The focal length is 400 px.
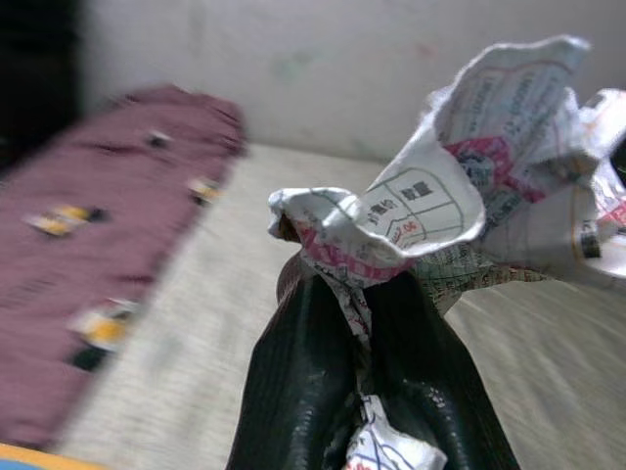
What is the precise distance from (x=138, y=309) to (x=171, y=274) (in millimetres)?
105

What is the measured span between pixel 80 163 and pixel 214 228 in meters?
0.392

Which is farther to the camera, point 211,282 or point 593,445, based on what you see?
point 211,282

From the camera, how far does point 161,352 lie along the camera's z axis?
1.837 feet

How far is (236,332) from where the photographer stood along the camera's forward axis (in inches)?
24.04

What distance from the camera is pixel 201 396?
1.676 ft

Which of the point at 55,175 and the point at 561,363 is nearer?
the point at 561,363

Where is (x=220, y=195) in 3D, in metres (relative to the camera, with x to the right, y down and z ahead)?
(-0.227, -0.084, 0.978)

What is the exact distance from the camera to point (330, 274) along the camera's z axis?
66 mm

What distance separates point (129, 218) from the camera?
0.807 m

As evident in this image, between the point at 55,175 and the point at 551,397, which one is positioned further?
the point at 55,175

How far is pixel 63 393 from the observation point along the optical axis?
465 millimetres

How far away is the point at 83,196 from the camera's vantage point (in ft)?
2.785

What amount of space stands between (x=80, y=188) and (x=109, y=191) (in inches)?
2.39

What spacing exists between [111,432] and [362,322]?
0.503 m

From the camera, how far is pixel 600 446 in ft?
1.761

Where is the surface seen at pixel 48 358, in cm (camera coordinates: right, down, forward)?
(-33.2, 16.2, 50.0)
